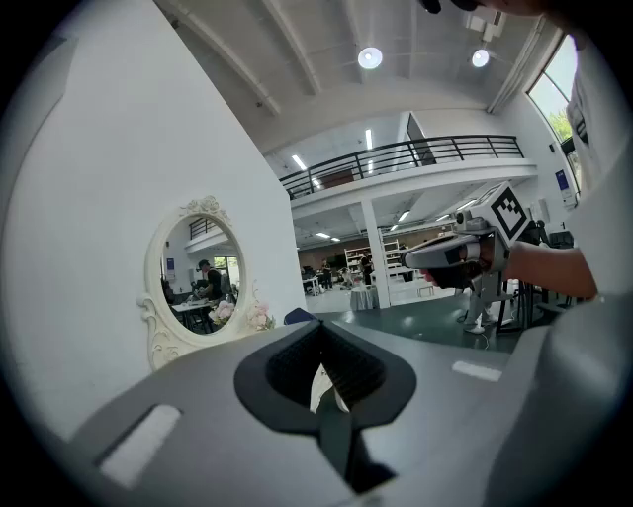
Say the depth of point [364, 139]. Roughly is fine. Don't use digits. three hundred eighty-seven centimetres
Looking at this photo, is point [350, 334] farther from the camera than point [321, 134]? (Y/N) N
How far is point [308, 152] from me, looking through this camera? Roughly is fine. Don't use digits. four hundred sixteen centimetres
